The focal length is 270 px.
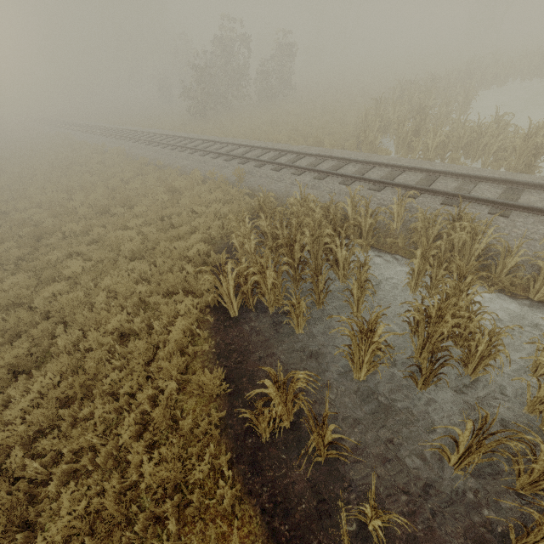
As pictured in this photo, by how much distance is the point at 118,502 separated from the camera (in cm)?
421

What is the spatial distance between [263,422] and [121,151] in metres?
22.8

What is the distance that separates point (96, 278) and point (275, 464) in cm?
795

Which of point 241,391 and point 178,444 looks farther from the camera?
point 241,391

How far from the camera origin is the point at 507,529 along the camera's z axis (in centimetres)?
358

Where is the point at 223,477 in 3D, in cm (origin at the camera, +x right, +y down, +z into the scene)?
(-79, 334, 442)

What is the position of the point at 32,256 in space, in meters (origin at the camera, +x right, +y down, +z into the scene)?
(-8.99, -0.59, 10.22)

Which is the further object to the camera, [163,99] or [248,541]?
[163,99]

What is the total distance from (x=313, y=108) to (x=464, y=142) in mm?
15106

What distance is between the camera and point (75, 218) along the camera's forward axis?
12469mm

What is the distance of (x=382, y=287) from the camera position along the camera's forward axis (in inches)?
283

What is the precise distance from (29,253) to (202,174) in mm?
8287

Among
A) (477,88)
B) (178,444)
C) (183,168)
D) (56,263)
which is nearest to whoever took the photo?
(178,444)

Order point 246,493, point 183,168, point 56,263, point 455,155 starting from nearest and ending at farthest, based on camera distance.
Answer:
point 246,493
point 56,263
point 455,155
point 183,168

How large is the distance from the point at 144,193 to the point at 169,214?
3247 millimetres

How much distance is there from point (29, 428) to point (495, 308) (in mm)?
9977

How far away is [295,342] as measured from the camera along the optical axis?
6.23 m

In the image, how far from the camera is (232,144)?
16.8 m

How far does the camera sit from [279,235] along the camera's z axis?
7.82 metres

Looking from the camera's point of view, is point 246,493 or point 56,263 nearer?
point 246,493

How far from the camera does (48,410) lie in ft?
17.9

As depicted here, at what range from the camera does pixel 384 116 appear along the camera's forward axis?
1486cm
